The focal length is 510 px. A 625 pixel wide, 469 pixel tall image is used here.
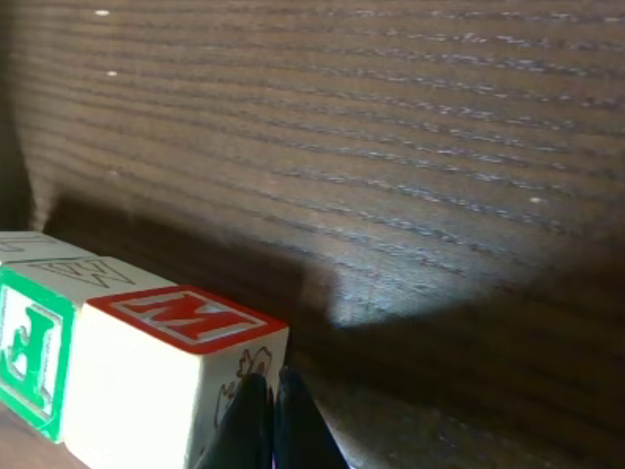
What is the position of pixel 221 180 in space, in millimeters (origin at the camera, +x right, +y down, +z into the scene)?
(-21, -12, 113)

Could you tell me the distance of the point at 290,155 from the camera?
0.342ft

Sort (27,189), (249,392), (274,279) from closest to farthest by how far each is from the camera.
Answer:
(249,392), (274,279), (27,189)

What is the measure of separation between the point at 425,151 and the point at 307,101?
2.6cm

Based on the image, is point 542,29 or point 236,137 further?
point 236,137

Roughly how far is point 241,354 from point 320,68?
57 mm

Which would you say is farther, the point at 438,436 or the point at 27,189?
the point at 27,189

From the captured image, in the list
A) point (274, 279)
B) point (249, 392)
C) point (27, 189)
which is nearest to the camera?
point (249, 392)

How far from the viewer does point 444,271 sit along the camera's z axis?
0.09 meters

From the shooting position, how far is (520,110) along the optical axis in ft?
0.28

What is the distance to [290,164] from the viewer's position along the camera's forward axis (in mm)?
104

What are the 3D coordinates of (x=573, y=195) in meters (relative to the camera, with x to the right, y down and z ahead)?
(0.039, -0.006, 0.080)

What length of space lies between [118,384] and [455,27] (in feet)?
0.28

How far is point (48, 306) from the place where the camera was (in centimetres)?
9.8

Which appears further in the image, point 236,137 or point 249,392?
point 236,137

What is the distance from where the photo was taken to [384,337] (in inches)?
3.76

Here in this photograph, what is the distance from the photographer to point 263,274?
4.25 inches

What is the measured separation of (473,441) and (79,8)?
14.3 cm

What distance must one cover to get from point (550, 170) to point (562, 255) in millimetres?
13

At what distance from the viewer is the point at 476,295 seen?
8.8 centimetres

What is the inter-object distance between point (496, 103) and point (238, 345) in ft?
0.19

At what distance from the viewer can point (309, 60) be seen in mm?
102

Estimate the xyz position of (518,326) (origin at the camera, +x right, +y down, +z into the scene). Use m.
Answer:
(0.033, 0.015, 0.085)
